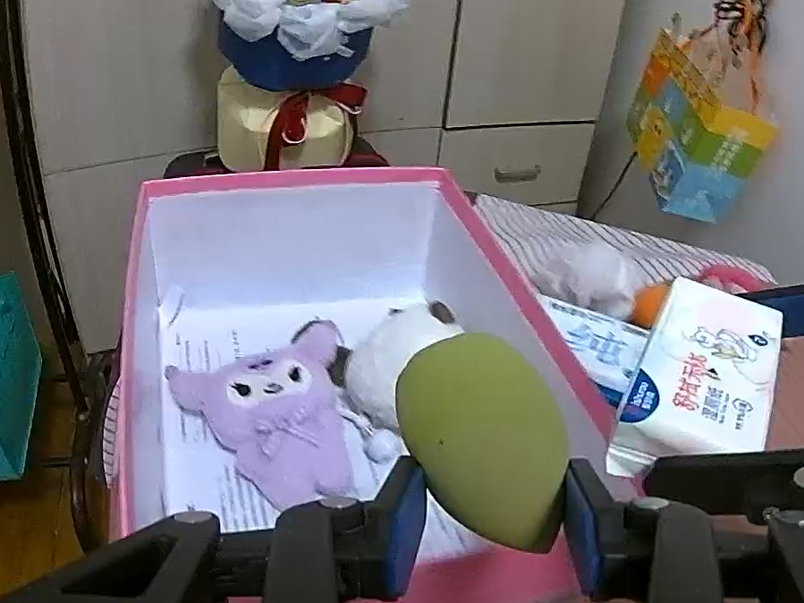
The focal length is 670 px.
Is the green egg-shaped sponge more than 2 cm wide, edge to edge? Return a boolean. True
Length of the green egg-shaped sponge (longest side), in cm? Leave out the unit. 5.3
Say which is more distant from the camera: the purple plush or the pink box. pink box
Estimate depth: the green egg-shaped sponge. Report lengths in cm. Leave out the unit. 14.1
